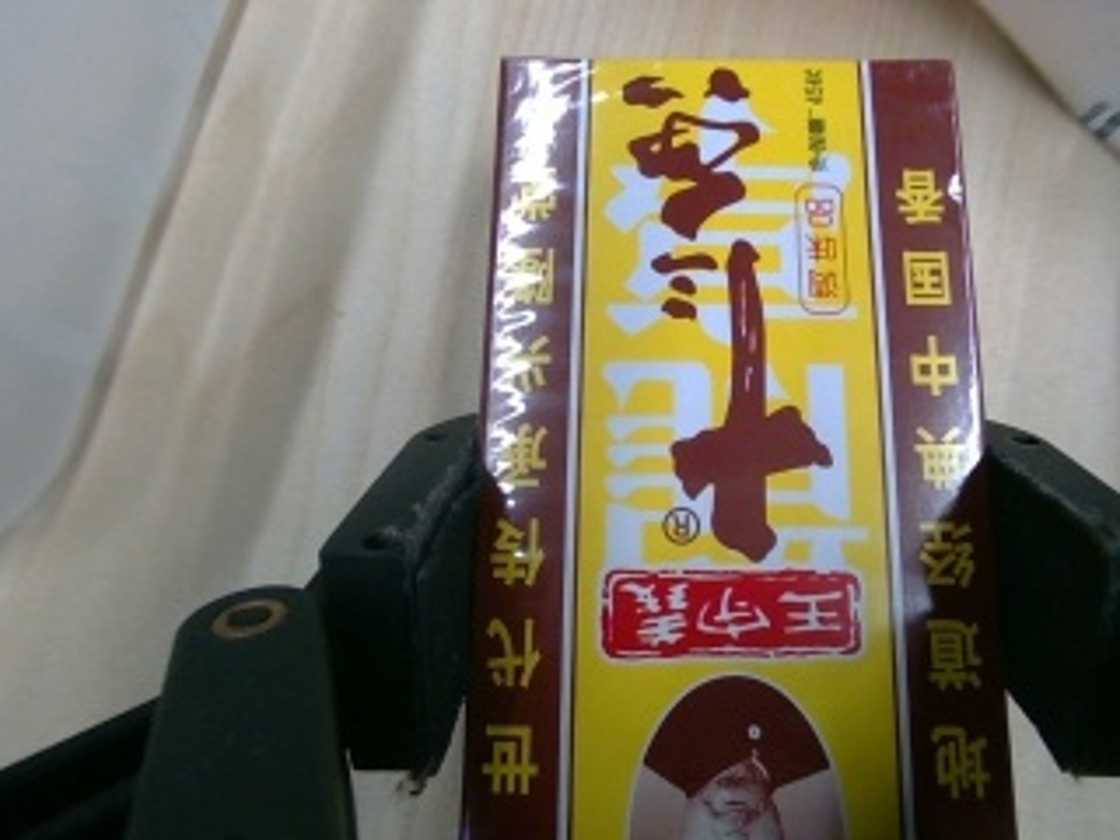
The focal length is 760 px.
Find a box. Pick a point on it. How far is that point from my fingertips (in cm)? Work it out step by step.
Where the fingertips would meet: pixel (719, 471), depth: about 11.4 cm
Box: pixel (733, 684), depth: about 7.3 cm
Forward = object depth - fingertip depth = 7.3 - 11.4 = -4.1 cm
Right of the fingertips: about -0.2 cm
Down from the fingertips: about 1.8 cm
Straight-line distance = sqrt(forward^2 + right^2 + down^2) = sqrt((-4.1)^2 + (-0.2)^2 + 1.8^2) = 4.5 cm
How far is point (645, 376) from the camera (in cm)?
8.0
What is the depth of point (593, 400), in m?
0.080
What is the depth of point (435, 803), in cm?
9.2
